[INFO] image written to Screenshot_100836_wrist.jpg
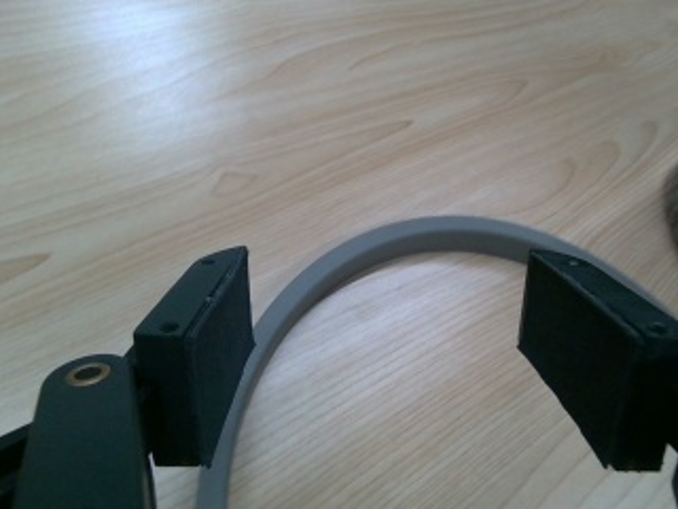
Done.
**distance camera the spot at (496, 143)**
24.8 centimeters

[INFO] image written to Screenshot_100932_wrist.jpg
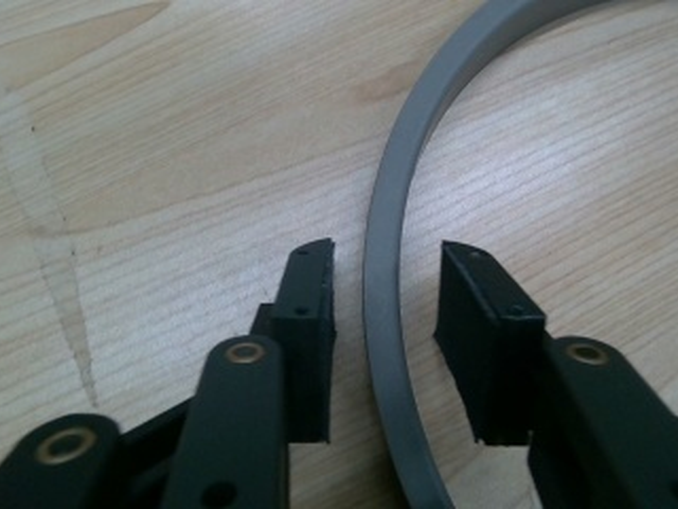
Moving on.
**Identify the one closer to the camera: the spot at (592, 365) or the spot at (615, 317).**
the spot at (592, 365)

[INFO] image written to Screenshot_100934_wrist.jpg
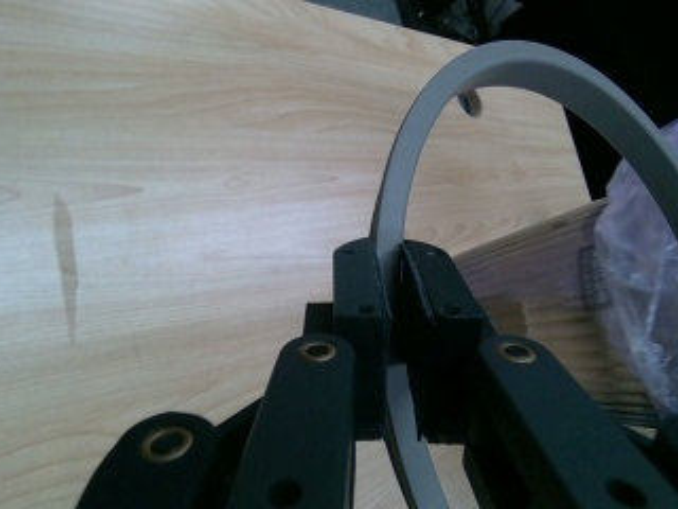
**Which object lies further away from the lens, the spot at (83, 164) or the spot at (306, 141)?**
the spot at (306, 141)

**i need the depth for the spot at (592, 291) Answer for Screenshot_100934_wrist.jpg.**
32.6 centimeters

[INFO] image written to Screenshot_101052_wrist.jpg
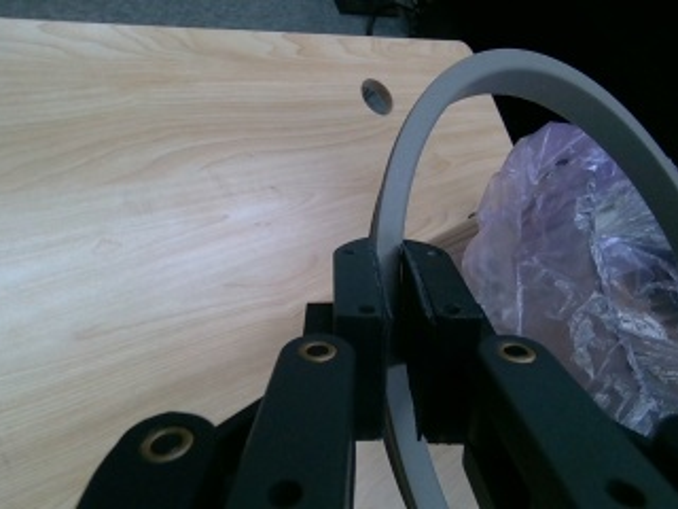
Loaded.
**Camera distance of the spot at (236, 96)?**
45.1 centimeters

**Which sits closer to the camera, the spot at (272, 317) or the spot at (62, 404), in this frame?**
the spot at (62, 404)

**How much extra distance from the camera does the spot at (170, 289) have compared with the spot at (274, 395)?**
30.3 centimeters

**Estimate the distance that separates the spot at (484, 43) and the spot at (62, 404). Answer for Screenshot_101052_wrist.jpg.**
157.5 centimeters

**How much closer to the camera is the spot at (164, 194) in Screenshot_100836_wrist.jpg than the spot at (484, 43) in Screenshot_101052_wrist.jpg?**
131.0 centimeters

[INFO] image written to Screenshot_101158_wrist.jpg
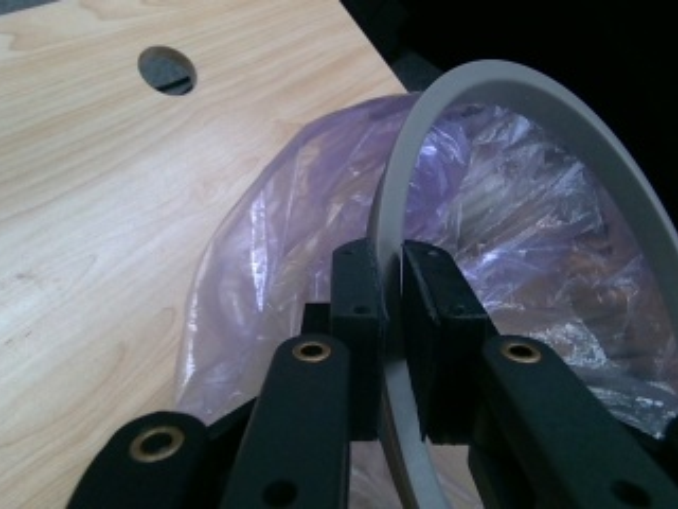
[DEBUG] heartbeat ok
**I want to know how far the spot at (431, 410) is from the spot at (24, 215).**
33.2 centimeters

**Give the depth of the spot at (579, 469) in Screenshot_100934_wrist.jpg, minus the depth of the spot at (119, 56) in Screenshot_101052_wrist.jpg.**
-34.7 centimeters

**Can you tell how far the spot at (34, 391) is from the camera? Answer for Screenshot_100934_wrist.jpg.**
26.6 centimeters

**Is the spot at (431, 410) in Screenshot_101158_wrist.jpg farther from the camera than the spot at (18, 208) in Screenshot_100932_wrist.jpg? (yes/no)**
no

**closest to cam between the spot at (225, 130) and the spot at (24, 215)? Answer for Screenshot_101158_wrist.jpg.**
the spot at (24, 215)

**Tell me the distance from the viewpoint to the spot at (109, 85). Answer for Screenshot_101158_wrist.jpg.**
37.2 centimeters

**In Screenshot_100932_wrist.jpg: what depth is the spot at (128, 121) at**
12.5 centimeters

